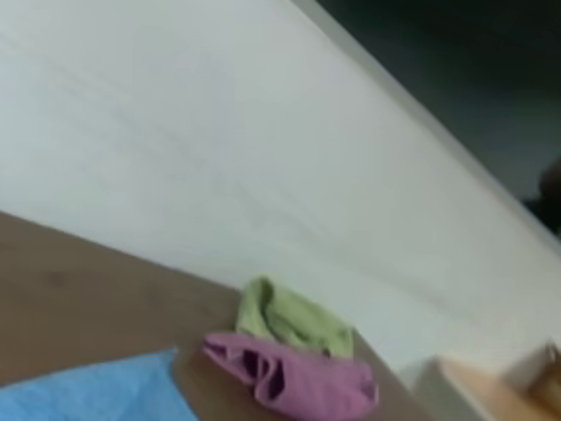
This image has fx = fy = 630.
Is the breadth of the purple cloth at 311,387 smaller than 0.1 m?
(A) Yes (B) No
A
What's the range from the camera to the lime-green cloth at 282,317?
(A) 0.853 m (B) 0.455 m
A
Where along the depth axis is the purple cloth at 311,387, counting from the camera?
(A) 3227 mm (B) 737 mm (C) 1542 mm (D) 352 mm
B
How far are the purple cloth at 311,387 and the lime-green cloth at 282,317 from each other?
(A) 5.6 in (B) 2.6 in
A
